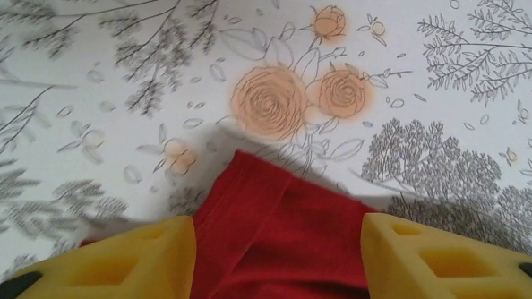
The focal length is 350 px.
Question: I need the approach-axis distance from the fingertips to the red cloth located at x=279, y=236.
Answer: 0.050 metres

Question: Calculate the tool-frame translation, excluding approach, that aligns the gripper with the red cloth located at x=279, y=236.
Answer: 0.002 metres to the right; 0.056 metres down

